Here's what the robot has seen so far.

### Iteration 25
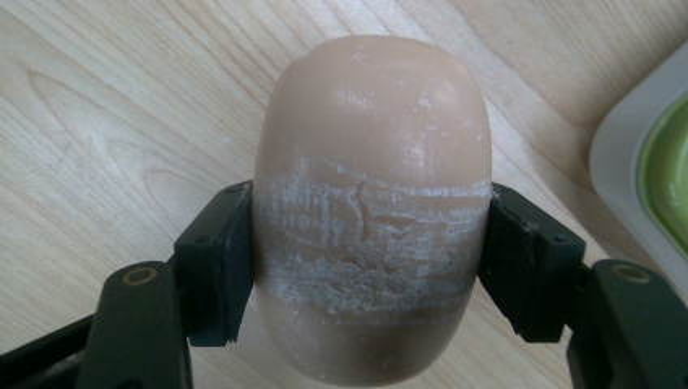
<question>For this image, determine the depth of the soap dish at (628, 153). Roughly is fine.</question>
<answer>10 centimeters</answer>
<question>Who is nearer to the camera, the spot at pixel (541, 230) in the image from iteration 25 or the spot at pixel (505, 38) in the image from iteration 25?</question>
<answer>The spot at pixel (541, 230) in the image from iteration 25</answer>

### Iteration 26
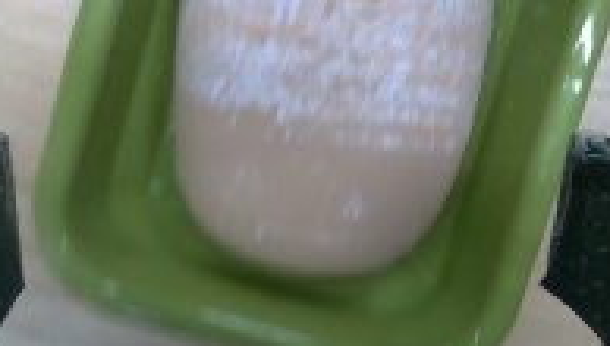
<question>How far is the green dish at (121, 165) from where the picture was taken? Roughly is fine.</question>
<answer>13 centimeters</answer>
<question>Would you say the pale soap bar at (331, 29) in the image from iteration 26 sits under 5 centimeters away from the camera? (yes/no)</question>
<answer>No</answer>
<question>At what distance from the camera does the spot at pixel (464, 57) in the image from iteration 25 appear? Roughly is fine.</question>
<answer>12 centimeters</answer>
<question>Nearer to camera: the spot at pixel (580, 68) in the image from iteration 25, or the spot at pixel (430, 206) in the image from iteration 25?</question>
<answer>The spot at pixel (430, 206) in the image from iteration 25</answer>
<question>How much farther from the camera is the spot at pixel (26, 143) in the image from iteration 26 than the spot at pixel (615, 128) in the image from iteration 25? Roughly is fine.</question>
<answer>4 centimeters</answer>
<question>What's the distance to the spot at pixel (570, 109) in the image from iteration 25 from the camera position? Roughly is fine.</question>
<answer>12 centimeters</answer>
